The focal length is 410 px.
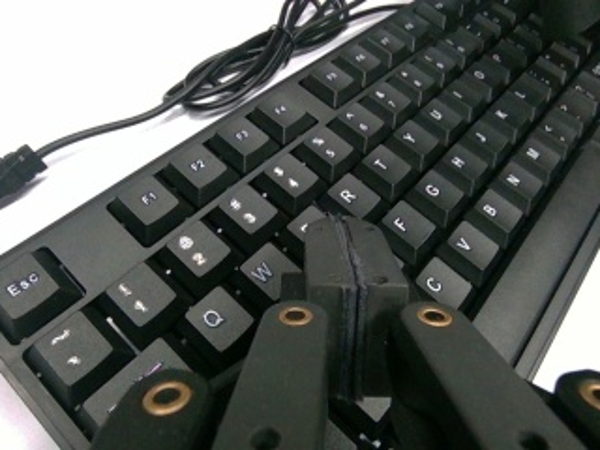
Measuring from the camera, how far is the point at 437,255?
0.125 metres

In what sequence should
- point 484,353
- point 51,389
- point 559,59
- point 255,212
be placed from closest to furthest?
point 484,353, point 51,389, point 255,212, point 559,59

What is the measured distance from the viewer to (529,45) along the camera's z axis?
0.641ft

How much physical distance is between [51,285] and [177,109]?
92mm

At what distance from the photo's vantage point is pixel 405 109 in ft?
0.519

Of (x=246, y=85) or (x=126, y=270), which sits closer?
(x=126, y=270)

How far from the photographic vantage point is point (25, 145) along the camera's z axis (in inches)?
5.42

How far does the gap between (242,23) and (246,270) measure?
150mm

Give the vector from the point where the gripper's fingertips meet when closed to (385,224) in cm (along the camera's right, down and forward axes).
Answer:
(1.6, -0.8, 1.5)

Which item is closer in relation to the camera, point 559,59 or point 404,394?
point 404,394

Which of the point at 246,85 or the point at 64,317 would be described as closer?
the point at 64,317

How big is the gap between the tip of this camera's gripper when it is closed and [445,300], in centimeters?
3.5

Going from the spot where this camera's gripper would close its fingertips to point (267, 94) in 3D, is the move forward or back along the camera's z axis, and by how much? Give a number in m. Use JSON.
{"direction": "forward", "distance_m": 0.041}

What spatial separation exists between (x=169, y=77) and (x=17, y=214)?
8.4 cm

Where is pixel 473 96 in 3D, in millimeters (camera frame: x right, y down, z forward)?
(72, -53, 168)

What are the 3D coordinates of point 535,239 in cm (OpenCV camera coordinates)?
(7.9, 0.5, 13.5)

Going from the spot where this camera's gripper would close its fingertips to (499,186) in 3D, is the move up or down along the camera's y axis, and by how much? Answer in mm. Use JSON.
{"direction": "up", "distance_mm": 21}

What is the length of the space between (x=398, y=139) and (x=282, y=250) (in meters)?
0.062

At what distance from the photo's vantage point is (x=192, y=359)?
102mm

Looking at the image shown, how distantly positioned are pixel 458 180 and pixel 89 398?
129 mm

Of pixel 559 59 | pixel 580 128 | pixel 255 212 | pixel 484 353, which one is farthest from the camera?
pixel 559 59

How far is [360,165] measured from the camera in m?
0.140

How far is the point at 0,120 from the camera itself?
0.156 metres

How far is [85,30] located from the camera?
0.621ft

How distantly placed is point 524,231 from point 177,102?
136 mm

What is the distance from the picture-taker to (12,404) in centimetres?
10.7

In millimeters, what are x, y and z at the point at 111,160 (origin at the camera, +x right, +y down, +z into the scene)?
(-70, -24, 152)
